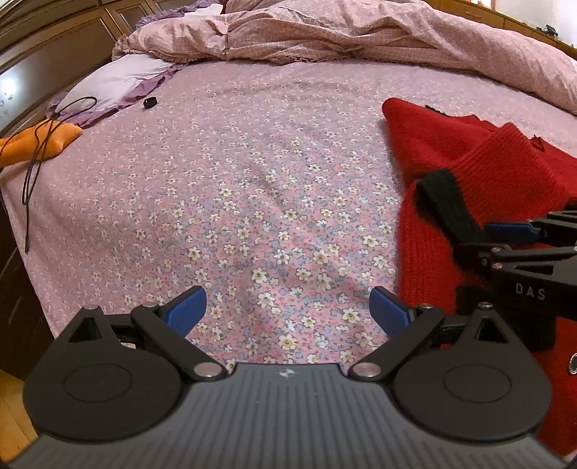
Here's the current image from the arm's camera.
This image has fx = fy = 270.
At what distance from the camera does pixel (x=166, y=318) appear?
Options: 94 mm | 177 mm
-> 94 mm
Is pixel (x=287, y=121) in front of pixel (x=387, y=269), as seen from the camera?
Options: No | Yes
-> No
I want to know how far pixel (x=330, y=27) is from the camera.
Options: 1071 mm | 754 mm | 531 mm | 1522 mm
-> 531 mm
